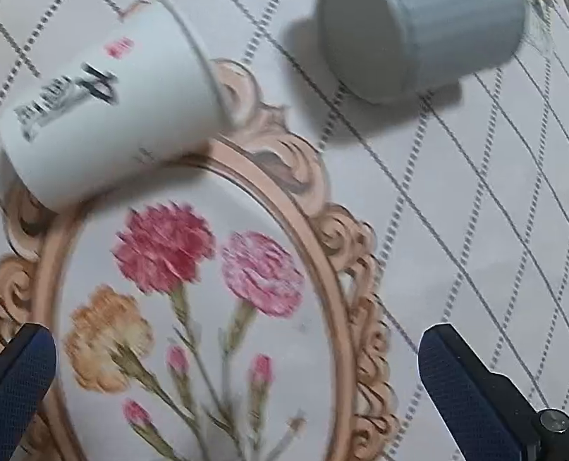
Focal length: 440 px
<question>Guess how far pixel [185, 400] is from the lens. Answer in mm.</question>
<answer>I'd say 208 millimetres.</answer>
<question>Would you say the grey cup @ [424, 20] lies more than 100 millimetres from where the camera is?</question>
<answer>Yes.</answer>
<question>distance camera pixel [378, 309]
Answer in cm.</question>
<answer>I'd say 24.3 centimetres.</answer>
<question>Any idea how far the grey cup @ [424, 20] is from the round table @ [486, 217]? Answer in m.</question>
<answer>0.148 metres</answer>
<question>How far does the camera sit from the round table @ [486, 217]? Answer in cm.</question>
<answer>I'd say 27.2 centimetres.</answer>
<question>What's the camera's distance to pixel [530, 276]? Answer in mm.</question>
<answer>The camera is 283 millimetres from pixel [530, 276].</answer>
